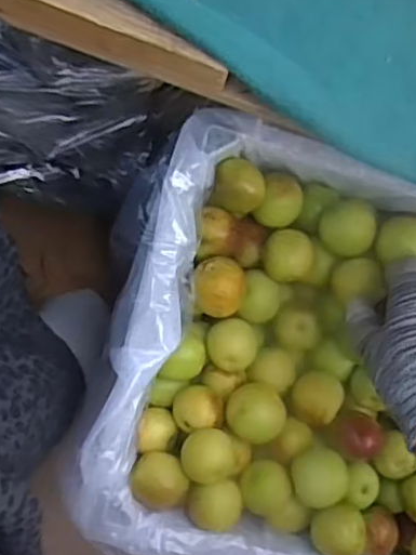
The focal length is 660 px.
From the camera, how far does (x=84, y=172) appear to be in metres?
0.481

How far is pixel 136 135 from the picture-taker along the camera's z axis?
1.548 ft

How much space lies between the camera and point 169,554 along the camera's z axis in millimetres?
417

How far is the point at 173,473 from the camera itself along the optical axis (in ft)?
1.427

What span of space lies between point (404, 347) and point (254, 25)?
0.621 ft

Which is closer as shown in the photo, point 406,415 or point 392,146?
point 392,146

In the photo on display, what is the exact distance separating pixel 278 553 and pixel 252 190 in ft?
0.796

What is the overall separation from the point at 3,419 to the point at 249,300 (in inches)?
7.16

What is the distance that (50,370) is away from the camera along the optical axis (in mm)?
429

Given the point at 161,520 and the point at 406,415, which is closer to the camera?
the point at 406,415

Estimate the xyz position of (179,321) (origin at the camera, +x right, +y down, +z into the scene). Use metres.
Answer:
(-0.018, 0.029, 0.430)

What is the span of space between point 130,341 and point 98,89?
0.160 meters

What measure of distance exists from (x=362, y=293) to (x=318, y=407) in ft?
0.278

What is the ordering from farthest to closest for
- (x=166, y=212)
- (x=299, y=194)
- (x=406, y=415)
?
1. (x=299, y=194)
2. (x=166, y=212)
3. (x=406, y=415)

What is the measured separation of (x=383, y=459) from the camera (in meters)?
0.465

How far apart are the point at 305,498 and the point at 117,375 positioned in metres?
0.154

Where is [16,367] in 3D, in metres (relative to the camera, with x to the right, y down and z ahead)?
(-0.114, 0.054, 0.395)

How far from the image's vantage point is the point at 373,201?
18.78 inches

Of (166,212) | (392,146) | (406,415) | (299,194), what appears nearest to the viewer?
(392,146)

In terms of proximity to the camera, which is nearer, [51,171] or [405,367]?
[405,367]

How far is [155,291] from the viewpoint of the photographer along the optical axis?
16.42 inches

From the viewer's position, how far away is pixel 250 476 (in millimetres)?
449

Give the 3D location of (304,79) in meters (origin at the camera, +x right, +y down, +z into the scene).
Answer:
(0.043, -0.089, 0.300)
